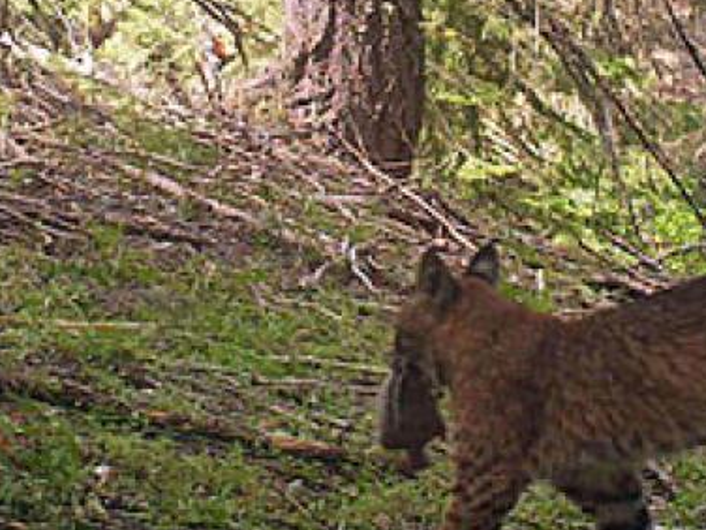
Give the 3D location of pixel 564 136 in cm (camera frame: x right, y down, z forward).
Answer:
(122, -74, 817)

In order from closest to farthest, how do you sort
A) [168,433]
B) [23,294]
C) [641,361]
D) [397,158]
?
[641,361], [168,433], [23,294], [397,158]

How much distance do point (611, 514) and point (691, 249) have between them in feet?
12.0

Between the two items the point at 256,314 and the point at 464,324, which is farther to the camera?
the point at 256,314

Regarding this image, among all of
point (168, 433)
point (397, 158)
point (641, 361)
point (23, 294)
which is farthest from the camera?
point (397, 158)

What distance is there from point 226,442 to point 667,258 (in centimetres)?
372

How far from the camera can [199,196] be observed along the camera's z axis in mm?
6262

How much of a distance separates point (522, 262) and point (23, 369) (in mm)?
2728

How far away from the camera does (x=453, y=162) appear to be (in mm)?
8114

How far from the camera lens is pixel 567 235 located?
7406mm

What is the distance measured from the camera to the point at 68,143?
658 centimetres

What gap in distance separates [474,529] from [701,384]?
576 millimetres

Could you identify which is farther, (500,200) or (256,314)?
(500,200)

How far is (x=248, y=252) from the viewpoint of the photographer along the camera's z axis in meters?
5.86

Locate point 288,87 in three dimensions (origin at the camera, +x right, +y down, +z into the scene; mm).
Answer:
(-339, -929, 7354)

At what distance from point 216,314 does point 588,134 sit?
12.1ft

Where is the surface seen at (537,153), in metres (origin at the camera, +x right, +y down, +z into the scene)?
(1.10, -0.67, 8.43)

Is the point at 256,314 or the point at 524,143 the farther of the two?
the point at 524,143

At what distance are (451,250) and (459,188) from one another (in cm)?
165

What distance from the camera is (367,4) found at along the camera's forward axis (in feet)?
23.7

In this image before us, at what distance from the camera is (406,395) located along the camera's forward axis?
3.28m

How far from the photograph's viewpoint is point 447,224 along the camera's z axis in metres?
6.51

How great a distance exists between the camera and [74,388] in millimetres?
4068
